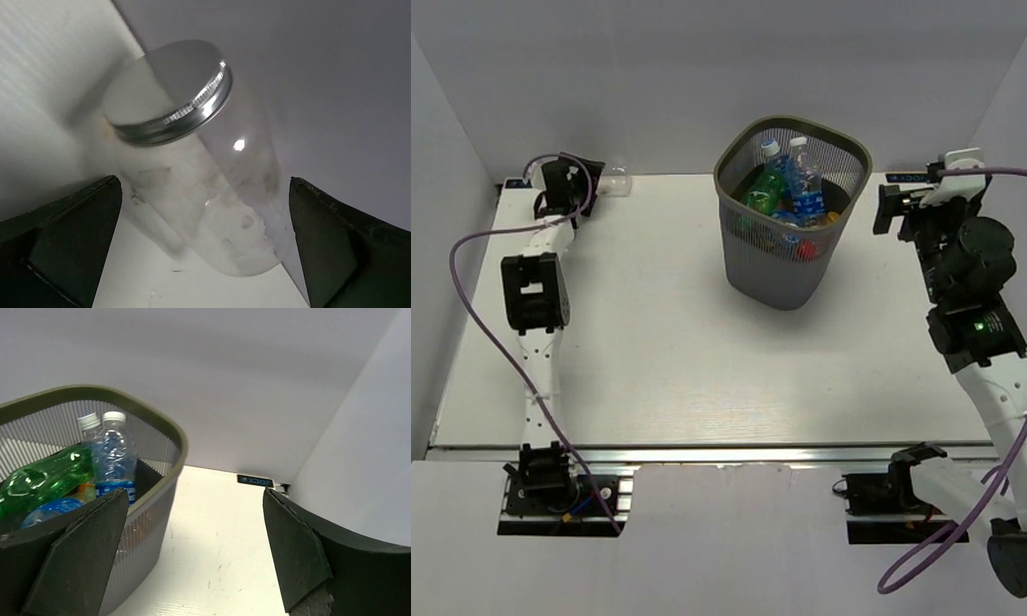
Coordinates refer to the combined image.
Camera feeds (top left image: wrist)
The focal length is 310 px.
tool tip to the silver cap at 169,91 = 2.2 in.
